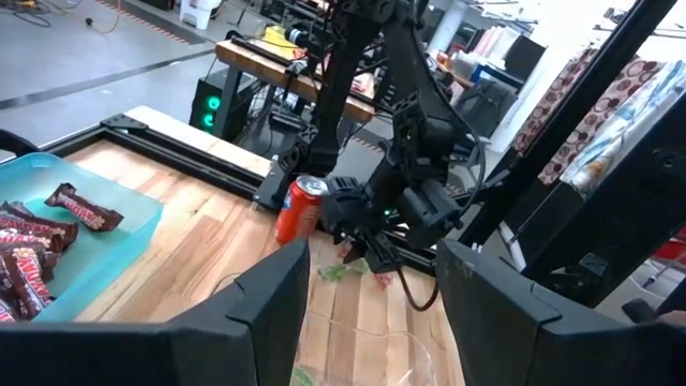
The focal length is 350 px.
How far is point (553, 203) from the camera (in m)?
2.94
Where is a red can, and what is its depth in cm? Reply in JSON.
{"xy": [298, 216], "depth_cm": 57.9}
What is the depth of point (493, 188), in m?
0.62
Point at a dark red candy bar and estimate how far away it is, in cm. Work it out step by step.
Pixel: (101, 219)
Edge pixels: (54, 192), (115, 226)
Apparent span = sqrt((115 - 54)^2 + (226 - 192)^2) = 70 px
Physical span: about 9.1 cm
Depth = focal length * physical span / apparent span = 350 * 9.1 / 70 = 45.5 cm
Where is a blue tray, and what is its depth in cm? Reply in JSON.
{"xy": [91, 277], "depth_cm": 36.9}
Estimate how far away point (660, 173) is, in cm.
186.6
